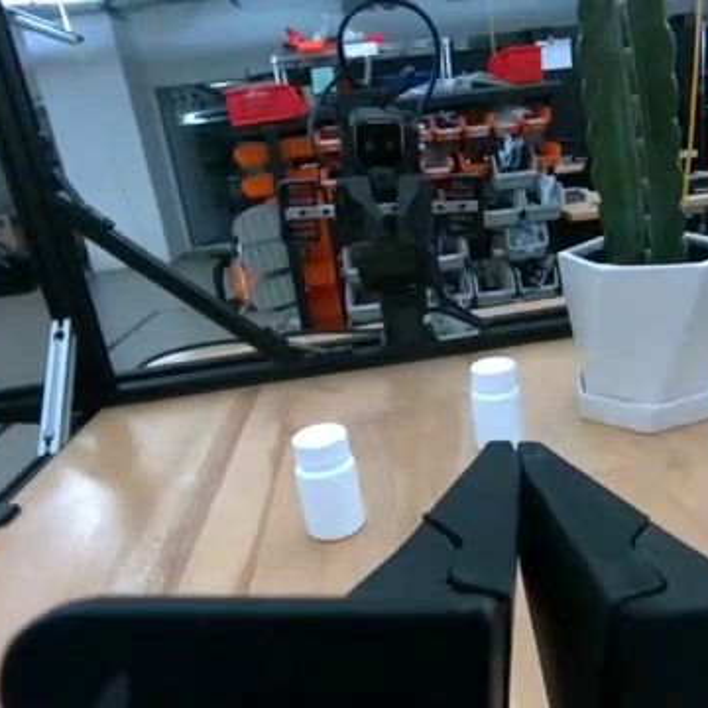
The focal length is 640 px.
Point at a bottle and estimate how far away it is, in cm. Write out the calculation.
Position in the image: (325, 472)
Endpoints: (317, 426), (337, 540)
Span in pixels = sqrt((337 - 317)^2 + (540 - 426)^2) = 116 px
Actual span ≈ 7.8 cm
Distance from the camera = focal length * actual span / span in pixels = 640 * 7.8 / 116 = 43.0 cm
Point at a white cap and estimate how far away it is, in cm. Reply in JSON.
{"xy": [492, 372], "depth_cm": 49.8}
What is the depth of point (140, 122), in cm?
457.7
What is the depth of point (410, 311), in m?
0.74
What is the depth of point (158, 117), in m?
4.58
